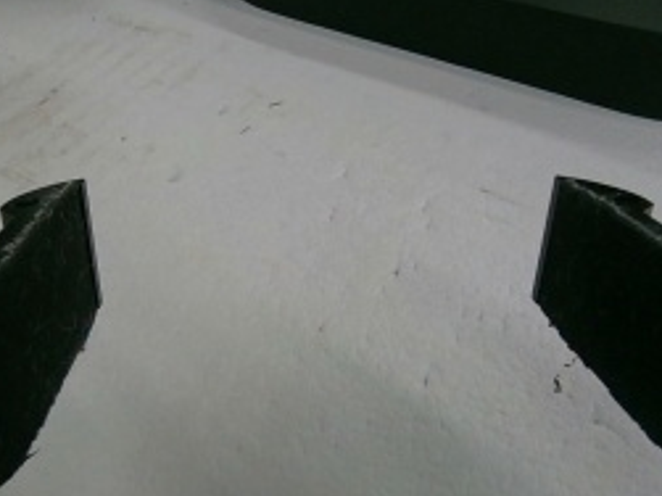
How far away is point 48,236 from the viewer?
85 millimetres

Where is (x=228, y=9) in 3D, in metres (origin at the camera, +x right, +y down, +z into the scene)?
(-0.048, -0.112, 0.264)

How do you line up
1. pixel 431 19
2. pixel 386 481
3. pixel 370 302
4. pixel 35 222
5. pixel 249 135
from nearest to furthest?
pixel 35 222, pixel 386 481, pixel 370 302, pixel 249 135, pixel 431 19

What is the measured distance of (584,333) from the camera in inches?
3.93

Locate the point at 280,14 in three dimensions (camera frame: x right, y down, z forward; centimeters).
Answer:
(-2.3, -10.6, 25.7)

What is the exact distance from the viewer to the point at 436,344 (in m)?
0.146

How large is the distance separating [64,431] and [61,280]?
2.32 inches

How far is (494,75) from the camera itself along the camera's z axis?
22.3cm

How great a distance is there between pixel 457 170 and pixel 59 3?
0.218m

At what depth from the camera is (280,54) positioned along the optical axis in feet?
0.774

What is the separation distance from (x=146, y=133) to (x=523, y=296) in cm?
13.8

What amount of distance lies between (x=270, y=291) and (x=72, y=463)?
0.064 metres

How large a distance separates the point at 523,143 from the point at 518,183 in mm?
20

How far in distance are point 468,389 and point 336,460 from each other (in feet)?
0.117

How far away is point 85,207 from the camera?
100 mm

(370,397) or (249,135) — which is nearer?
(370,397)

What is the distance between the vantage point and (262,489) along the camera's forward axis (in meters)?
0.122

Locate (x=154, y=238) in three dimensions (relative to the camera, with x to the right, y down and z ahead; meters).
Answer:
(-0.054, -0.003, 0.169)

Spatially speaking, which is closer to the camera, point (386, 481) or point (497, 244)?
point (386, 481)

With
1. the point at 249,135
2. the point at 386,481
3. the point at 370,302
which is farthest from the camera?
the point at 249,135

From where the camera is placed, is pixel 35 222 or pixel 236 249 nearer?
pixel 35 222

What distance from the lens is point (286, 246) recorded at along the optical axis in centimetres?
16.7

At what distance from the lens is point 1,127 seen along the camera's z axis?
207 mm
